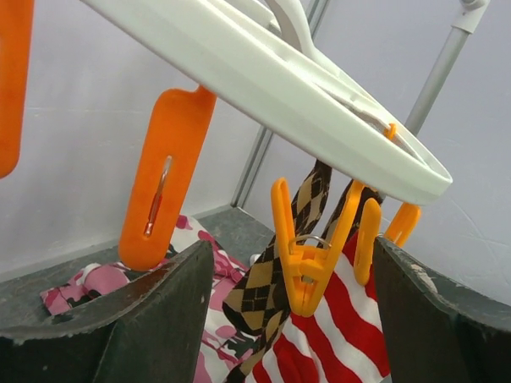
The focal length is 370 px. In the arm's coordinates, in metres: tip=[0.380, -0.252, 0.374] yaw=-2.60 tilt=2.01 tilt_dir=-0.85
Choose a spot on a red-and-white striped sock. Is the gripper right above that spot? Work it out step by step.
Red-and-white striped sock: at (324, 364)
Where the gripper would land: (292, 247)
Error right in the image ≈ 0.059 m
Error up in the image ≈ 0.042 m, after correcting for the viewing angle (in raw pixels, the point is below the landing spot)
Image right, in the arm's axes = (cos(yaw), sin(yaw)) = (cos(-2.60), sin(-2.60)) = (-0.857, -0.516)
Image up, in the arm's axes = (-sin(yaw), cos(yaw)) = (0.516, -0.857)
Move = error right × image right + error up × image up = 0.059 × (-0.857, -0.516) + 0.042 × (0.516, -0.857) = (-0.029, -0.066) m
Goal = tip + move = (0.380, -0.252) + (-0.029, -0.066) = (0.351, -0.318) m
Distance to move = √((-0.029)² + (-0.066)²) = 0.072 m
Lined up (within 0.02 m)? 0.072 ≥ 0.02, so no
